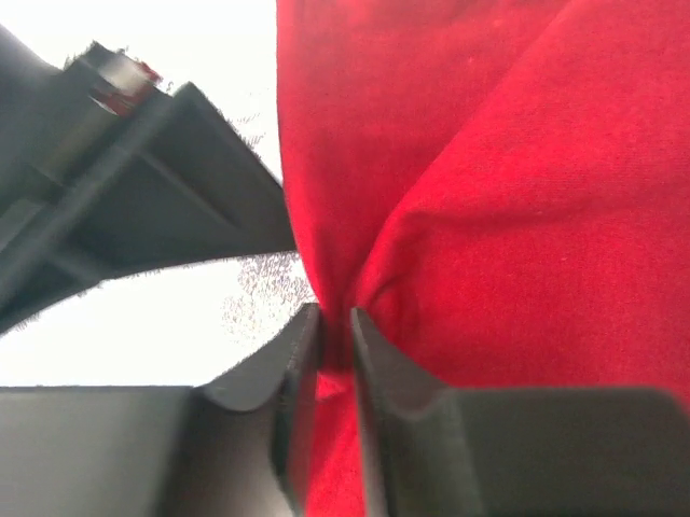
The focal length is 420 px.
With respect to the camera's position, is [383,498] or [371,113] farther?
[371,113]

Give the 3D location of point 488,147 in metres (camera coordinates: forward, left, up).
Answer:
(0.144, -0.052, 0.039)

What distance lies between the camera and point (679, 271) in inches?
4.93

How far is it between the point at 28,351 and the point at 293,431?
425 mm

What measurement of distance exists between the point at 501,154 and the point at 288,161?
0.077m

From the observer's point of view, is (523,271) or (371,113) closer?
(523,271)

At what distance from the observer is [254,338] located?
24.2cm

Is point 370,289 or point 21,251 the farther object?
point 370,289

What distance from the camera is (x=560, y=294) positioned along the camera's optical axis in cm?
13.9

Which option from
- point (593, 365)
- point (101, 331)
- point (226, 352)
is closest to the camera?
point (593, 365)

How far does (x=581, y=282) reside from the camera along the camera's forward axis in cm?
13.6

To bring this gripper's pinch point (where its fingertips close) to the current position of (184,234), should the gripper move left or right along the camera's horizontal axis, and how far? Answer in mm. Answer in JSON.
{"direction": "left", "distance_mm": 50}

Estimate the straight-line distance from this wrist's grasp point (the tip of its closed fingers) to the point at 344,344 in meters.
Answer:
0.012

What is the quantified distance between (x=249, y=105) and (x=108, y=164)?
14.0 cm

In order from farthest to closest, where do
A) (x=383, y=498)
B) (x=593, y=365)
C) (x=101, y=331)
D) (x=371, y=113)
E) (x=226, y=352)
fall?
1. (x=101, y=331)
2. (x=226, y=352)
3. (x=371, y=113)
4. (x=593, y=365)
5. (x=383, y=498)

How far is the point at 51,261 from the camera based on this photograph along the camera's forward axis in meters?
0.121

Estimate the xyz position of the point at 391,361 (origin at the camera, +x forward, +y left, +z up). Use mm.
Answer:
(93, -12, -22)

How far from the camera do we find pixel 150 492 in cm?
2.9

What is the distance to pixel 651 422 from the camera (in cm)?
3.2

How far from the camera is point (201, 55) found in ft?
0.872

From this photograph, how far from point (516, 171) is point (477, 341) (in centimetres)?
6.0

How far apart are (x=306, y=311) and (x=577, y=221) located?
9.4cm

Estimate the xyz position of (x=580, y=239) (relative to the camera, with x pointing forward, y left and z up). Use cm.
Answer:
(13.9, -8.1, 0.8)

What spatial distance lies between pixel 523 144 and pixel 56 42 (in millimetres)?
407

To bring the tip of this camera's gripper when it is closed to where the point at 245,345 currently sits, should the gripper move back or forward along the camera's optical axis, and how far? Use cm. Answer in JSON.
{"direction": "forward", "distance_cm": 9.7}

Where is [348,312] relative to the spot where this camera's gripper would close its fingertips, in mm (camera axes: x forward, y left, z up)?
(1, -6, 0)

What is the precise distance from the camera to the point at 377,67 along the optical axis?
165 millimetres
